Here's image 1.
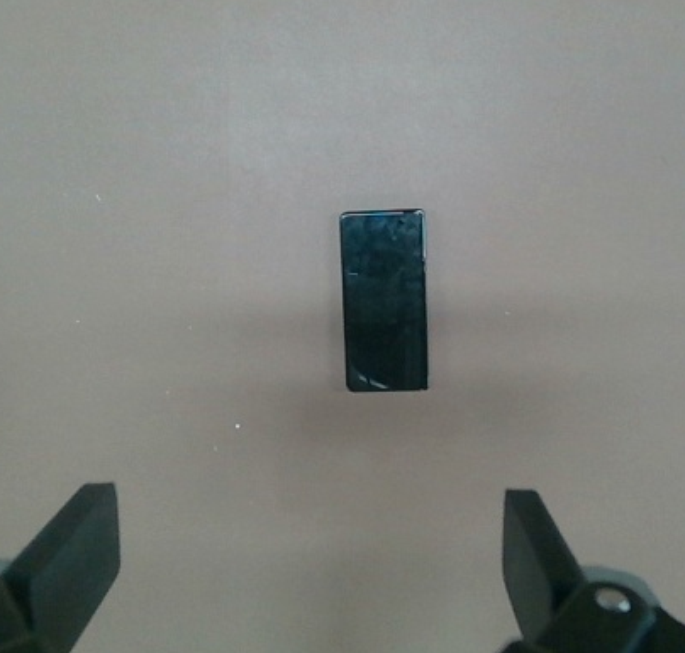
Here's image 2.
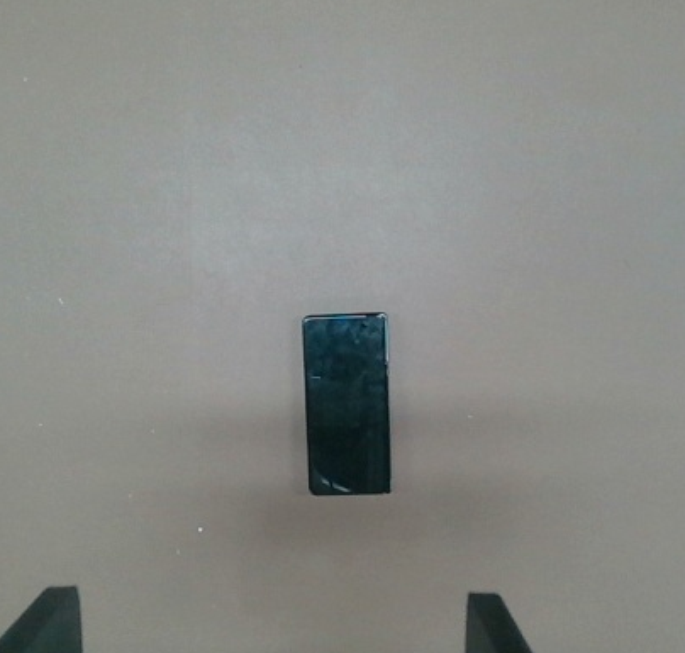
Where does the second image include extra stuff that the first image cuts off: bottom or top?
Top
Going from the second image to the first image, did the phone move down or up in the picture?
Up
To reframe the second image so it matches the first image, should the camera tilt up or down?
Down
